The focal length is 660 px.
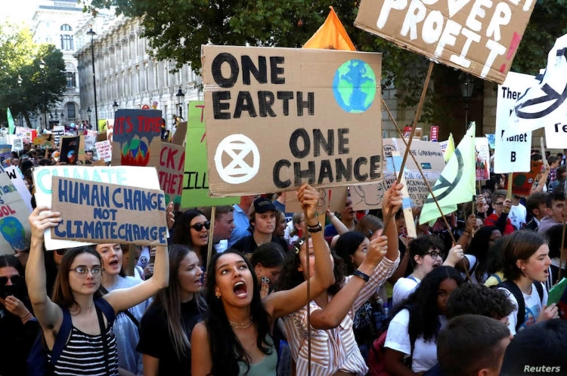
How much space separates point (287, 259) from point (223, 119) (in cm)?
97

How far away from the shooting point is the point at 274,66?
335cm

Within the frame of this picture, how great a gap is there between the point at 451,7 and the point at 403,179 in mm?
2949

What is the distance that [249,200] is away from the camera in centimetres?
745

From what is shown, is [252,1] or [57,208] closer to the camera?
[57,208]

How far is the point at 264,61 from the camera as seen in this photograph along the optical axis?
3.32m

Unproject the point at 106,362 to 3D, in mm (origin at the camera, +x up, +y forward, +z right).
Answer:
(-899, 3377, -910)

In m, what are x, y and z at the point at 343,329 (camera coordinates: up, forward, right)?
(-0.75, 3.49, 0.32)

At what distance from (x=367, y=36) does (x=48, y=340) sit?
1636 centimetres

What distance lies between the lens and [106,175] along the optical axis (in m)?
3.74

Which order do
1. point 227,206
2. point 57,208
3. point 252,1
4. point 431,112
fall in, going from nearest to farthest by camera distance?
point 57,208 → point 227,206 → point 252,1 → point 431,112

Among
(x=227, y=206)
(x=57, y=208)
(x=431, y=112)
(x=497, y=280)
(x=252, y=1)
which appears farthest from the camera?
(x=431, y=112)

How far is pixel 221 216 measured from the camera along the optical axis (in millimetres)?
5980

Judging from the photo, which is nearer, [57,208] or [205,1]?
[57,208]

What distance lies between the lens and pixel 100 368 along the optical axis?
334cm

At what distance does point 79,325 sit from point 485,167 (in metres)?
7.40

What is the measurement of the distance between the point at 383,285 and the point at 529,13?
102 inches

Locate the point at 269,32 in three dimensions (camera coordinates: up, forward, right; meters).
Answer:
(4.31, 18.23, -0.39)

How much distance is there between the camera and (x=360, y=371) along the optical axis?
3516 mm

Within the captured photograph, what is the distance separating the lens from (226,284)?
3211 mm

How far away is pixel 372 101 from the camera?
361 centimetres

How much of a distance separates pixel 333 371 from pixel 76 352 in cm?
130

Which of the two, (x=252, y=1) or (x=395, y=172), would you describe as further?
(x=252, y=1)
